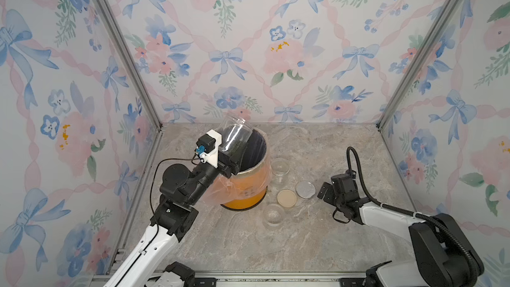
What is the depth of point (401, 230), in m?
0.527
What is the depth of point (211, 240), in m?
0.864
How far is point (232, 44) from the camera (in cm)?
94.4
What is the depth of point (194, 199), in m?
0.557
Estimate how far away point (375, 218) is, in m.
0.607
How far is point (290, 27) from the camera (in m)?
0.902
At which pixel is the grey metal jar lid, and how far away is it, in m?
(305, 190), 0.990 m
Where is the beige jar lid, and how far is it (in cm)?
(286, 198), 95.4 cm
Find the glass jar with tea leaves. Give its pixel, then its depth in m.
(280, 167), 0.942 m
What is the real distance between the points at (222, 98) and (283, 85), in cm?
30.0
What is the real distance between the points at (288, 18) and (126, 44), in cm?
64.0
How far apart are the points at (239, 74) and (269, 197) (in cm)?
56.1
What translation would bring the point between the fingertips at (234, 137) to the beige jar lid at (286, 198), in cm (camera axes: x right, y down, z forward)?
18.3, 23.5, 31.8
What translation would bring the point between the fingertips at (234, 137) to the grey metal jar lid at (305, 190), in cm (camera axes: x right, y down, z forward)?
26.7, 20.6, 35.3
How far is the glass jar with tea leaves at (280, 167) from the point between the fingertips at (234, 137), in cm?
36.0
